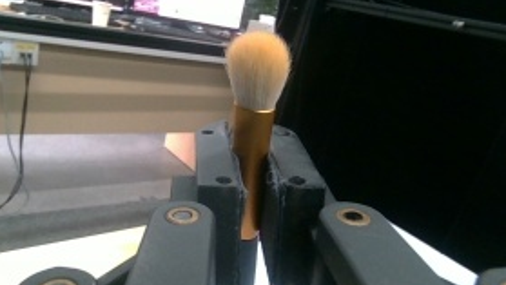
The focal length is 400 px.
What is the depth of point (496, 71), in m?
1.063
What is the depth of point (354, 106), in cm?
137.9
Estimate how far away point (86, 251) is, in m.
0.443
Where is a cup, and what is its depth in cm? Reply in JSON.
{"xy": [100, 6], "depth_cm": 166.8}
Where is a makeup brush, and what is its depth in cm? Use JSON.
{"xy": [258, 57], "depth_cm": 9.0}
